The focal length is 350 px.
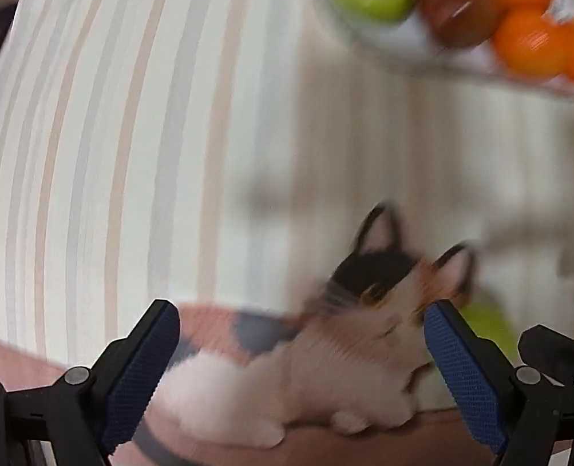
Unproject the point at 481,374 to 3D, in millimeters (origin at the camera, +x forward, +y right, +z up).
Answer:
(72, 47, -36)

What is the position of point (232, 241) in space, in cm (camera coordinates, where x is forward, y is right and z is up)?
(23.2, -3.6, -0.6)

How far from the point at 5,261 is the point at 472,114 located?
414 mm

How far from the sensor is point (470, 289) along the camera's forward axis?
218mm

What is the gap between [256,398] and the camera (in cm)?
22.1

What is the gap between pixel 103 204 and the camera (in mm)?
241

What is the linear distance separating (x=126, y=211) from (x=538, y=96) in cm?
34.2

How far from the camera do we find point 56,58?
0.256m

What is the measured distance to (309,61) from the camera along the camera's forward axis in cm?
23.6

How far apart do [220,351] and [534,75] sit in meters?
0.304

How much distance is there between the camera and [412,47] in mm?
225

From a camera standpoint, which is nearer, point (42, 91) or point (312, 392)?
point (312, 392)

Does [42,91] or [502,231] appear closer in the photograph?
[502,231]

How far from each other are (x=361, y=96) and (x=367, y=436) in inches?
9.51

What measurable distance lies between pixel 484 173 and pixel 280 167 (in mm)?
146

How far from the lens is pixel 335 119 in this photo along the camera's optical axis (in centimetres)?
23.2

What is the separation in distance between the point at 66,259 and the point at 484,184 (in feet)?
1.054

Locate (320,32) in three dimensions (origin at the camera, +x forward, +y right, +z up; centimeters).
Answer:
(23.7, 2.5, 15.3)

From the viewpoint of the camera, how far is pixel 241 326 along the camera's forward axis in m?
0.227

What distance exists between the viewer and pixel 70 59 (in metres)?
0.254

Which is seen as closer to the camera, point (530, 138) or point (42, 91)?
point (530, 138)
